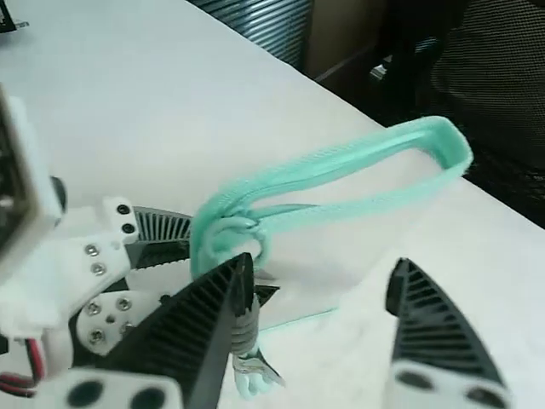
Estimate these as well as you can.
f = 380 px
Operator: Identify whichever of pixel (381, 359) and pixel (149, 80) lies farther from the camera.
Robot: pixel (149, 80)
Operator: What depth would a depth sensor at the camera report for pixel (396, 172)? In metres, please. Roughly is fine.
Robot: 0.43 meters
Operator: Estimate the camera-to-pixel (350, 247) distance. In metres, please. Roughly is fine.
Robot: 0.37 meters
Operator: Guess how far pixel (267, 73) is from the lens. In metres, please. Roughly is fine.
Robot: 0.48 meters
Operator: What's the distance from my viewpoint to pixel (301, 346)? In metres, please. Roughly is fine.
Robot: 0.31 meters
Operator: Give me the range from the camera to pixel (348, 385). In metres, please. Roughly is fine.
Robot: 0.30 meters
